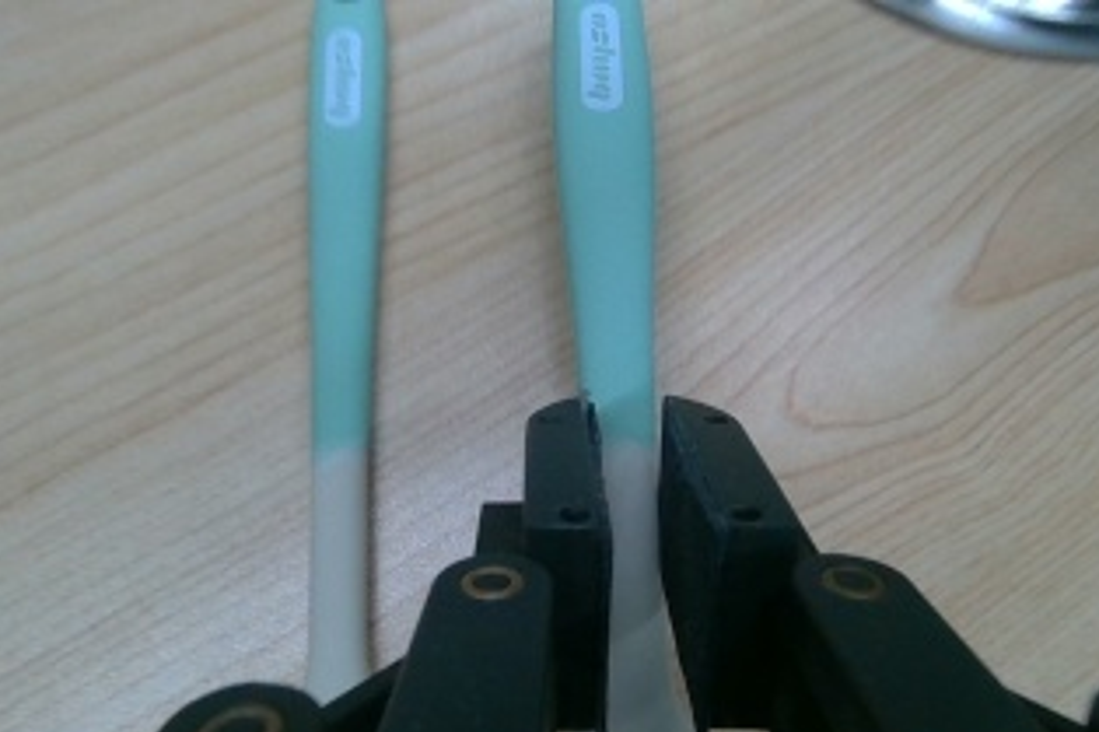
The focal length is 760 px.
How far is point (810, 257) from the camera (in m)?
0.144
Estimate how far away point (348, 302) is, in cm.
13.2
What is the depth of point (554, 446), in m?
0.091
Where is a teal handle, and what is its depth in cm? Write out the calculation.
Pixel: (603, 103)
Endpoints: (565, 222), (652, 222)
Size in pixels = 652 − 565 = 87 px
Physical size ≈ 1.3 cm
Depth = focal length × physical size / size in pixels = 760 × 1.3 / 87 = 11.4 cm
